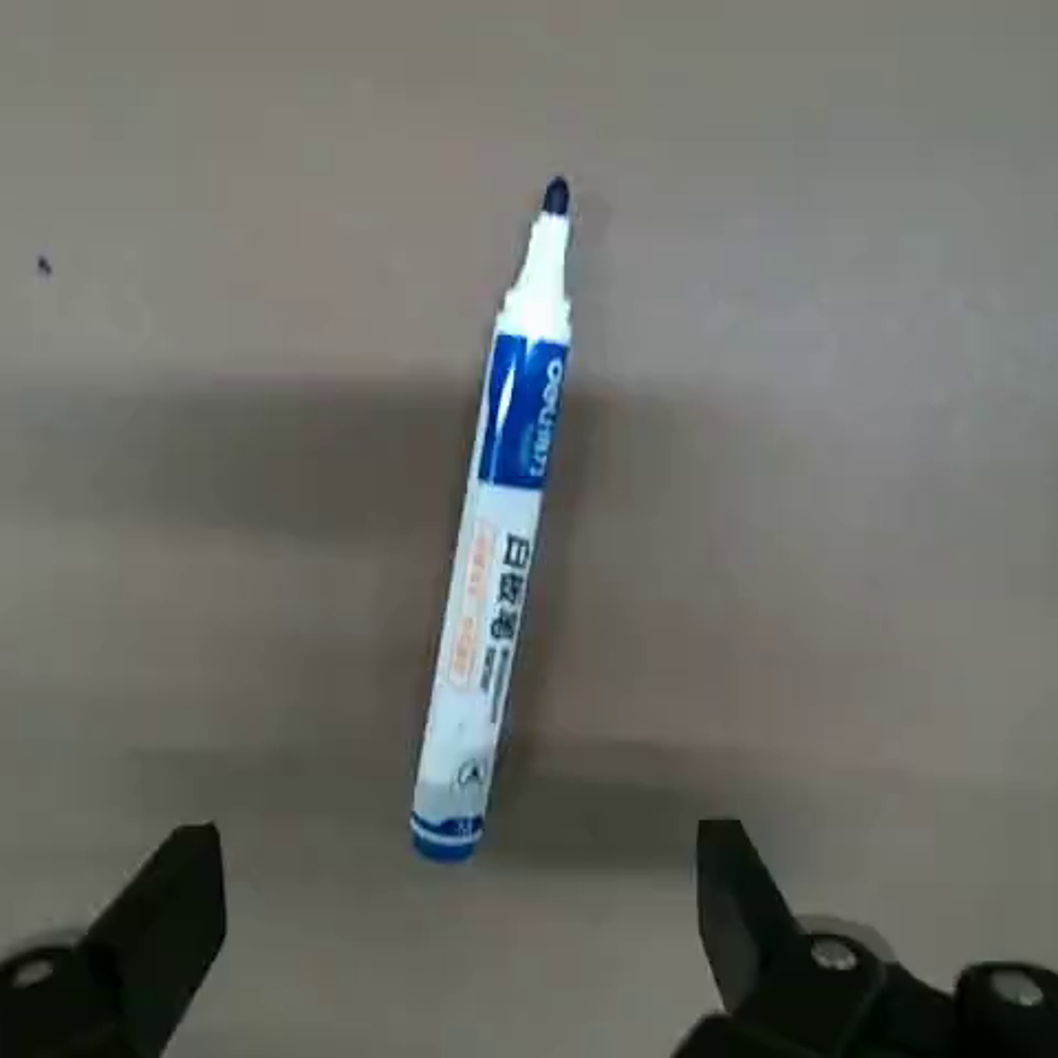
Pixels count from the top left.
- the marker end-to-end length: 137 mm
- the marker_width: 15 mm
